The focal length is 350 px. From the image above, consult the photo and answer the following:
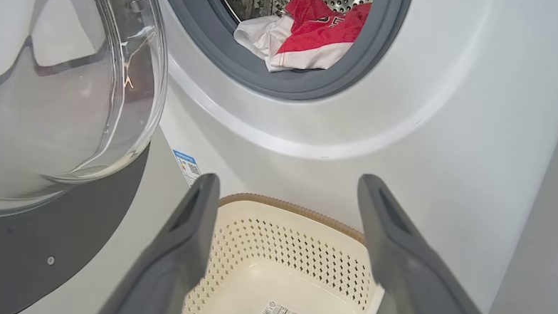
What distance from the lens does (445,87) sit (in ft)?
1.046

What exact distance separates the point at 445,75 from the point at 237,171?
0.388m

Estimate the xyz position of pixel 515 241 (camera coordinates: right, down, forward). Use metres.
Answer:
(0.251, 0.090, 0.367)

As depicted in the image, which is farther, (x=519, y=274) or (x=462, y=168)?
(x=519, y=274)

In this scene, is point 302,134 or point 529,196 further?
point 302,134

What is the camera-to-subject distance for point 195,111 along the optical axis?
0.578 metres

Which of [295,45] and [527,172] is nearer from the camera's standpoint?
[527,172]

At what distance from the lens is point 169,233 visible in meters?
0.084

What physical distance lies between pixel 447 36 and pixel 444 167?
133mm

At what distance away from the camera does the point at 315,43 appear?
469 mm

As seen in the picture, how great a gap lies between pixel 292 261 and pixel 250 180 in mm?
158

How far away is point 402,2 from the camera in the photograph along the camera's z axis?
0.309 m

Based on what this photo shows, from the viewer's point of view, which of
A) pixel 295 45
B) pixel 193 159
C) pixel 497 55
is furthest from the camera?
pixel 193 159

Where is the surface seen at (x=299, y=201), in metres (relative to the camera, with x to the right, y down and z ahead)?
(0.031, 0.071, 0.559)

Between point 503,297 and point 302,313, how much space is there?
0.306 metres

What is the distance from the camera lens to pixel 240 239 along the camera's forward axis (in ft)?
2.019

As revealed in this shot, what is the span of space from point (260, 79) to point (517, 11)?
310 mm

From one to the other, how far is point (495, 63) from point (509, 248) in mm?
217

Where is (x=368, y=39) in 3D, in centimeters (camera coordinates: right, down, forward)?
(8.8, -11.6, 34.5)

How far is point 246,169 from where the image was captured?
1.945 feet

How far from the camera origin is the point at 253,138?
0.535 m

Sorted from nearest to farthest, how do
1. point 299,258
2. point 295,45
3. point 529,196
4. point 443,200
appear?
point 529,196, point 443,200, point 295,45, point 299,258

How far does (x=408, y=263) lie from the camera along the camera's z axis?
0.074 metres
